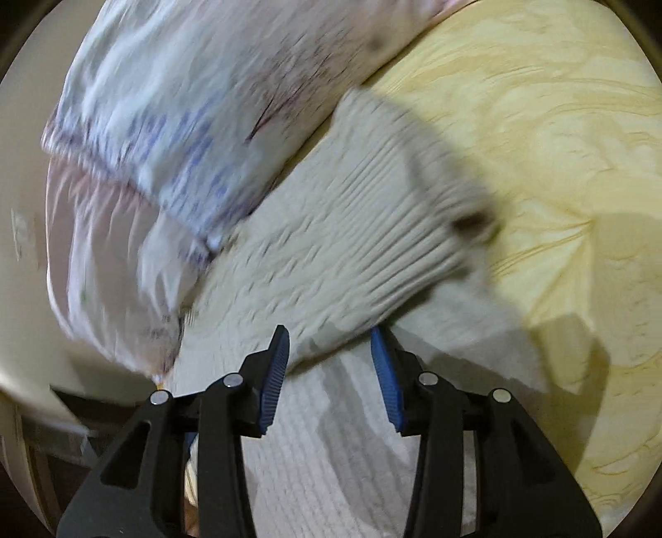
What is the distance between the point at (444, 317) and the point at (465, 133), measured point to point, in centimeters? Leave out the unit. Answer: 10.6
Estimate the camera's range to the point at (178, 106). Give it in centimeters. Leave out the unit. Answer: 16.2
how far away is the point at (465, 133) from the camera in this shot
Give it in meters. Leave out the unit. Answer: 0.118
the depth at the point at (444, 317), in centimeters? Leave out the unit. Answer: 10.4
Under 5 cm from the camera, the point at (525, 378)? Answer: no
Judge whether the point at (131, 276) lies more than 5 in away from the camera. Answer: yes
